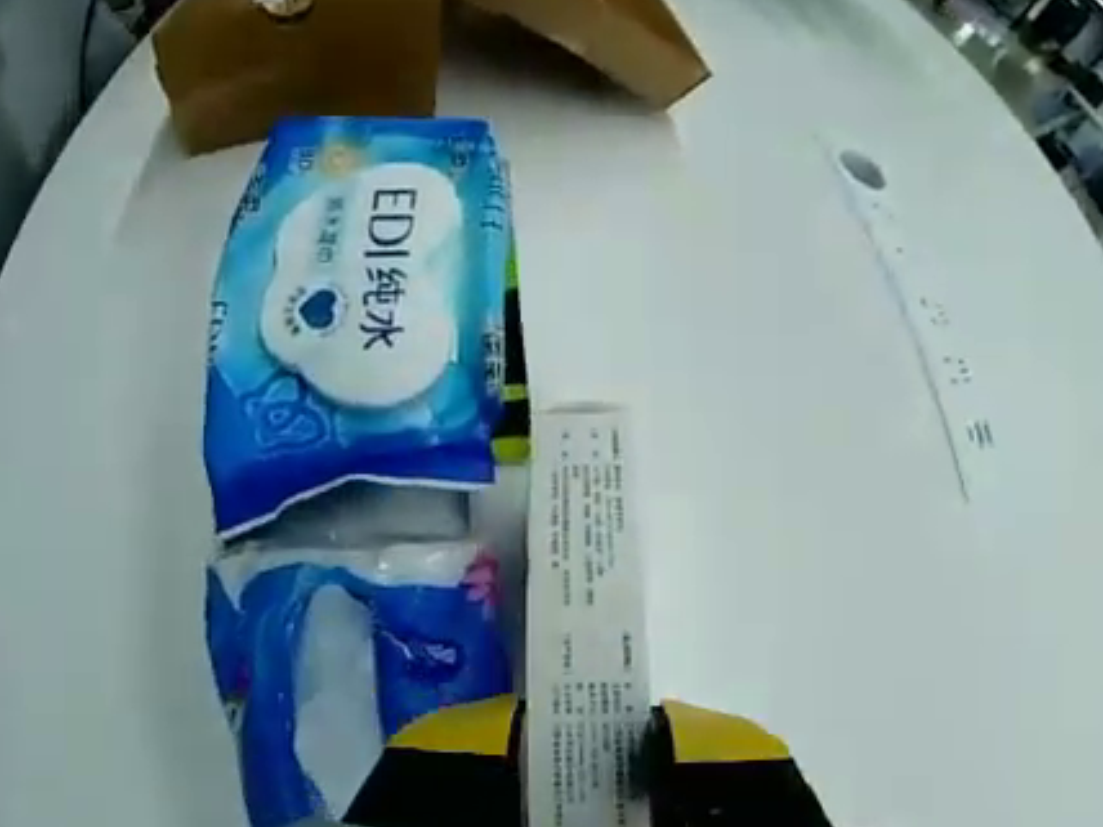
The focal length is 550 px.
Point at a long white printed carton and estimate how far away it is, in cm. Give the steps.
Pixel: (583, 622)
Edge pixels: (524, 640), (645, 640)
Size in the image = 645 - 524 = 121 px
True size ≈ 2.7 cm
Distance from the camera = focal length × true size / size in the image = 550 × 2.7 / 121 = 12.3 cm
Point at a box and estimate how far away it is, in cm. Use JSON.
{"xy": [380, 6], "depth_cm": 18.0}
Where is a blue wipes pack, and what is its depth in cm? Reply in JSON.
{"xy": [364, 338], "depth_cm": 17.1}
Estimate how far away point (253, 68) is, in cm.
18.6
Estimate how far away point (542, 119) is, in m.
0.27
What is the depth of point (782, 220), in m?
0.29
